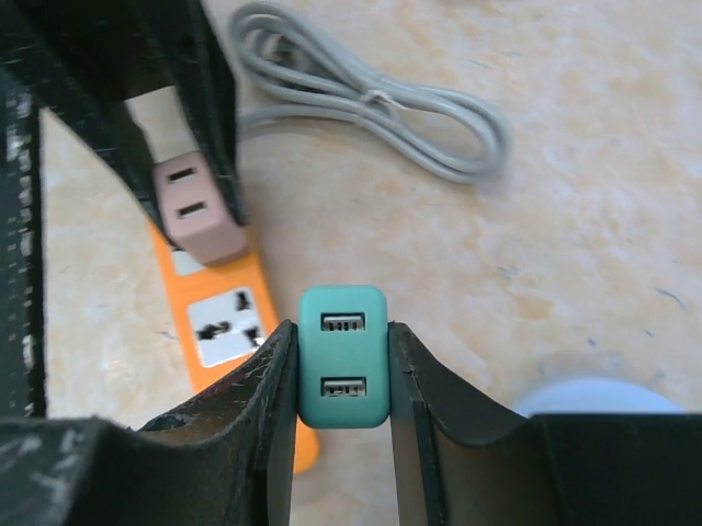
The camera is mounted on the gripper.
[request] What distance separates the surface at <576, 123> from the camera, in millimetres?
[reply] 305 mm
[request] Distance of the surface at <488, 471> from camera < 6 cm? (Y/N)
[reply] Y
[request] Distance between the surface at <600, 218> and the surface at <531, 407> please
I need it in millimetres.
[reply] 136 mm
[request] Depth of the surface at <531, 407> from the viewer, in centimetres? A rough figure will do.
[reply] 22 cm
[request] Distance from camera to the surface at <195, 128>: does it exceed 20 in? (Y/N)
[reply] N
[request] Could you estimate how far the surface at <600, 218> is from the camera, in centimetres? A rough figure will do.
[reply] 29 cm
